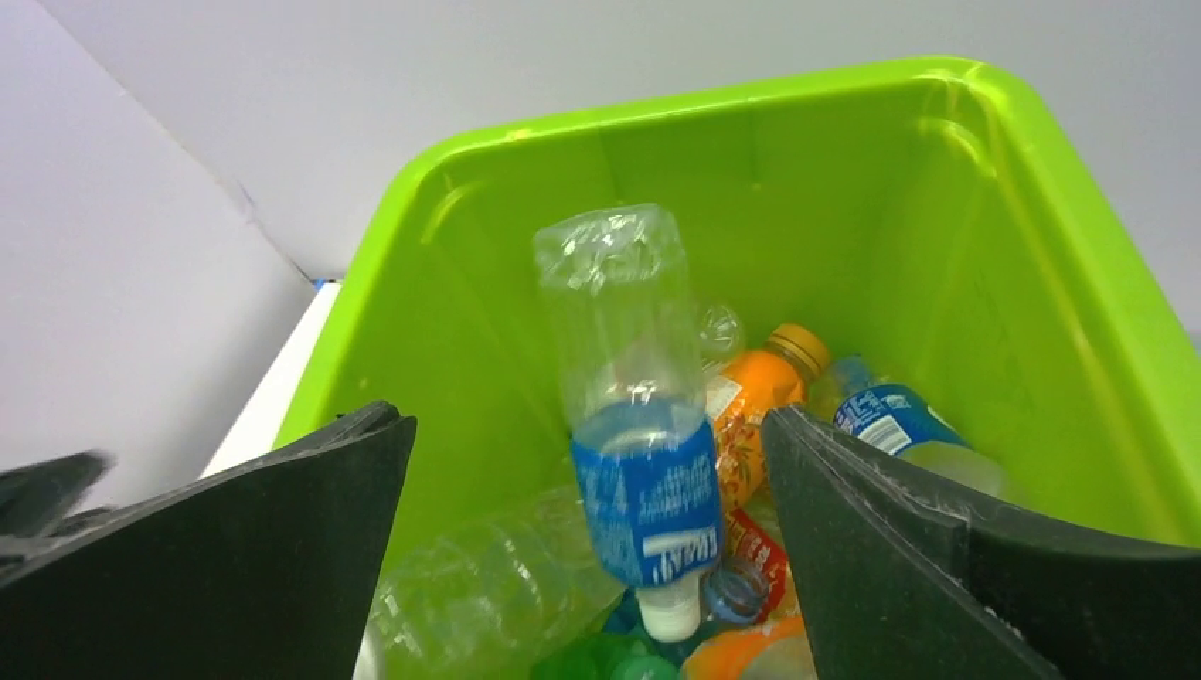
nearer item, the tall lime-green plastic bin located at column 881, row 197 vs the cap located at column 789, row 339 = The tall lime-green plastic bin
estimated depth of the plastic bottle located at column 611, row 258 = 31.4 cm
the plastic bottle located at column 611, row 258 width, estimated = 6.4 cm
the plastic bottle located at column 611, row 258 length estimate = 21.5 cm
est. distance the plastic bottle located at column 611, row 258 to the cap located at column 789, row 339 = 14.5 cm
